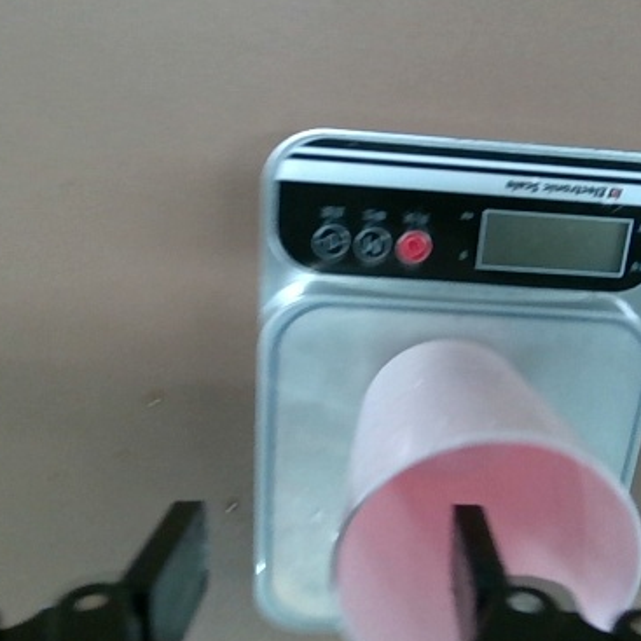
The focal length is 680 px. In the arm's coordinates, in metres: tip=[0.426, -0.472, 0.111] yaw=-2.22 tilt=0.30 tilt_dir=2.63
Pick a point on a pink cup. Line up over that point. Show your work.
Pink cup: at (456, 430)
Where the gripper would land: (330, 365)
Gap right in the image ≈ 0.034 m
Gap up in the image ≈ 0.016 m (as if seen from straight overhead; perspective puts the point's pixel below the landing spot)
Image right, in the arm's axes = (cos(yaw), sin(yaw)) = (cos(-2.22), sin(-2.22)) = (-0.605, -0.797)
Image up, in the arm's axes = (-sin(yaw), cos(yaw)) = (0.797, -0.605)
Move = gap right * image right + gap up * image up = 0.034 * (-0.605, -0.797) + 0.016 * (0.797, -0.605) = (-0.008, -0.037) m
New position = tip + move = (0.426, -0.472) + (-0.008, -0.037) = (0.418, -0.509) m
Length of the move = sqrt((-0.008)^2 + (-0.037)^2) = 0.038 m
Already lined up (within 0.02 m)? 0.038 >= 0.02, so no
